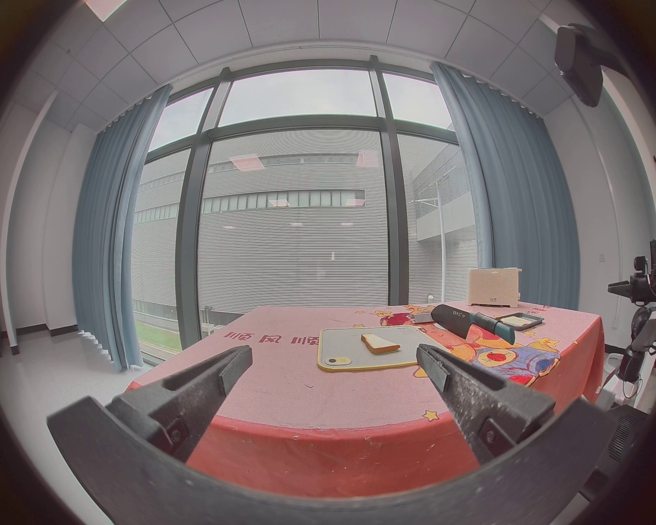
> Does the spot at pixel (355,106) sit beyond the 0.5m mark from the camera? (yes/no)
Yes.
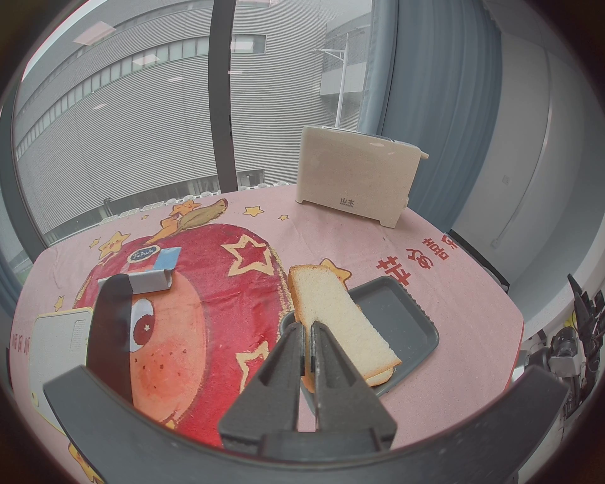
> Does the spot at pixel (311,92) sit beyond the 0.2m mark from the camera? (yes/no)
Yes.
